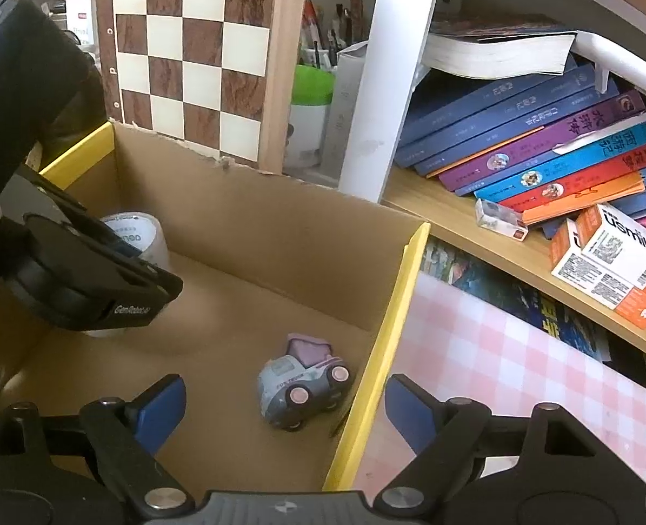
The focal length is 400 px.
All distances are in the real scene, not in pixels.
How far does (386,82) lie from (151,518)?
0.30 m

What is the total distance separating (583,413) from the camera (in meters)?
0.30

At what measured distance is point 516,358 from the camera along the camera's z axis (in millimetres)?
330

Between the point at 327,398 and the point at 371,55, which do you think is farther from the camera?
the point at 371,55

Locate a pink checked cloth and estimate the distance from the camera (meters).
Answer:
(512, 357), 0.329 meters

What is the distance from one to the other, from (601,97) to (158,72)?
0.38 m

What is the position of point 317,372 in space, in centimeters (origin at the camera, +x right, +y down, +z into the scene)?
(-0.3, 6.6, 23.7)

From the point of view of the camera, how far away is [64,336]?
10.13 inches

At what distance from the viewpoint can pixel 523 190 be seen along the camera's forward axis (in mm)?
376

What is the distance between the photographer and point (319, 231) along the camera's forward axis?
0.27 metres

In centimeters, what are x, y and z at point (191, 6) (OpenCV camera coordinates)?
(-7.5, -15.8, 20.0)

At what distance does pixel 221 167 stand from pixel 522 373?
0.981 feet

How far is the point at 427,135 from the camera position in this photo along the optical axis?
0.39 m

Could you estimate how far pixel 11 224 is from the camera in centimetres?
9.5

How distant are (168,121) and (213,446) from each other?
0.23m

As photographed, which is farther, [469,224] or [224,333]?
[469,224]

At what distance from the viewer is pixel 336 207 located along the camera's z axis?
24.7cm

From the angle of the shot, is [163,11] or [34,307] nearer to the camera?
[34,307]

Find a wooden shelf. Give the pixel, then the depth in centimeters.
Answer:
(501, 244), 37.2 centimeters
